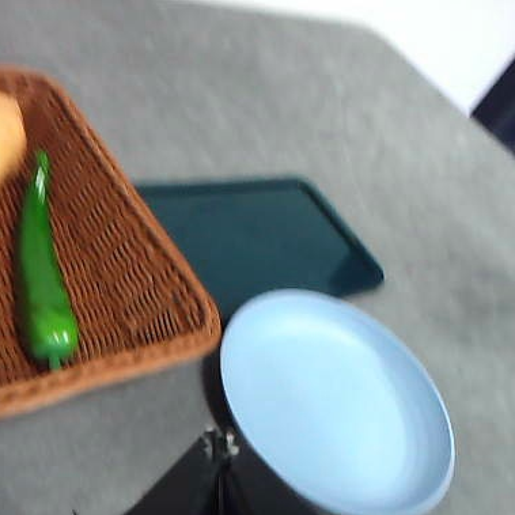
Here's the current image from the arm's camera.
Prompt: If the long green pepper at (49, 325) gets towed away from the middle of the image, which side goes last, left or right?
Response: right

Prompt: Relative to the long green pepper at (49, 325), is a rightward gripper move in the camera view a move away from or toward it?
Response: away from

